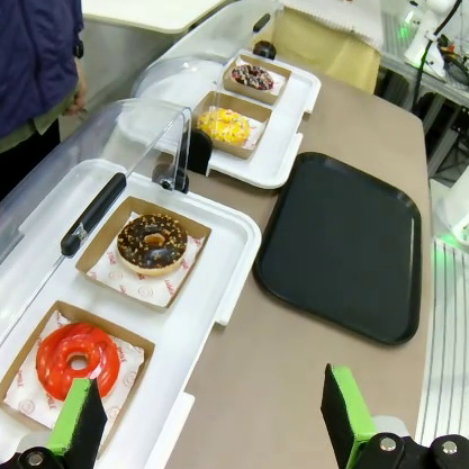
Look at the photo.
Operator: What's the chocolate donut seen at (152, 241)'s width?
A: 13.3 cm
B: 9.1 cm
Robot: B
Operator: Which is more close to camera, the chocolate donut seen at (152, 241) or the red-glazed donut seen at (74, 340)?
A: the red-glazed donut
B: the chocolate donut
Robot: A
Operator: Give the 3D distance separating the chocolate donut seen at (152, 241) and the black tray seen at (340, 255).
A: 54.8 cm
B: 28.8 cm
Robot: B
